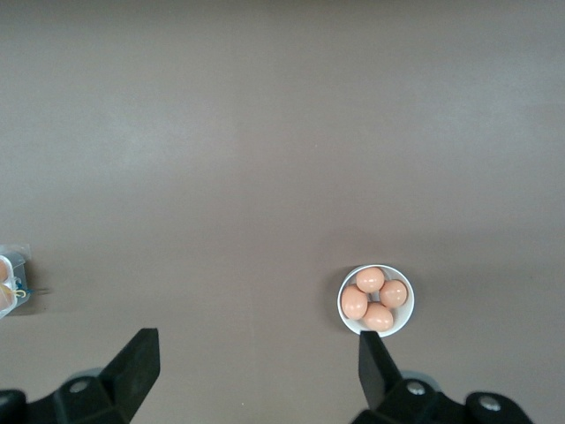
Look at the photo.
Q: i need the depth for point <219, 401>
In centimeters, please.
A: That's 60.8 cm.
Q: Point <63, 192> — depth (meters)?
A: Estimated at 0.569 m.
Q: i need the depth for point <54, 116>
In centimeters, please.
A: Depth: 55.3 cm.
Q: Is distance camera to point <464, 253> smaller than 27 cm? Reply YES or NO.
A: NO
